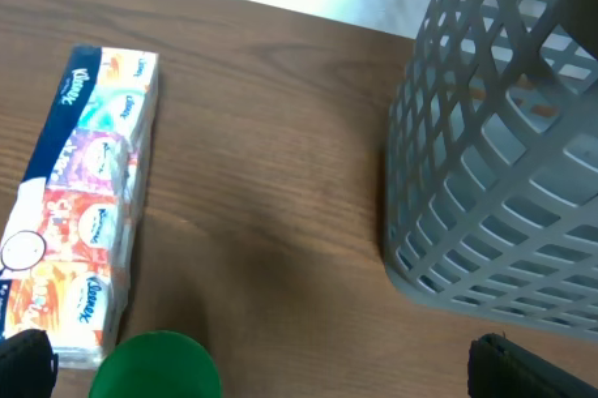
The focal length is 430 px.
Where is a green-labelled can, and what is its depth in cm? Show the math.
Pixel: (157, 386)
Opposite edges: (92, 385), (220, 385)
Size in pixels = 220 − 92 = 128 px
Real size ≈ 6.2 cm
Distance = focal length × real size / size in pixels = 430 × 6.2 / 128 = 20.8 cm
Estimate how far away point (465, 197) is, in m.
0.228
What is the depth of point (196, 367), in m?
0.218
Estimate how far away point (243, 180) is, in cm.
39.2
